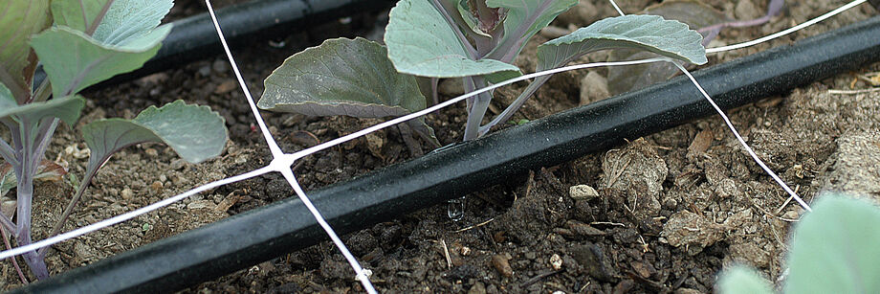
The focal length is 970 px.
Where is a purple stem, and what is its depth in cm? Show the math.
Position in the image: (28, 197)
Edge pixels: (24, 117), (37, 278)
Span in pixels = √((37 - 24)² + (278 - 117)²) = 162 px
Physical span ≈ 6.0 cm
Depth = focal length × physical span / span in pixels = 970 × 6.0 / 162 = 35.9 cm
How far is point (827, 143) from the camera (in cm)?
41.4
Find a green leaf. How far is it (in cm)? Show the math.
Position in the image: (343, 83)
Edge pixels: (267, 78), (418, 87)
Span in pixels = √((418 - 267)² + (87 - 78)²) = 151 px
Physical span ≈ 6.0 cm
Depth = focal length × physical span / span in pixels = 970 × 6.0 / 151 = 38.5 cm
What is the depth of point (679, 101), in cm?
41.3
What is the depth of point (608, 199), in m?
0.39
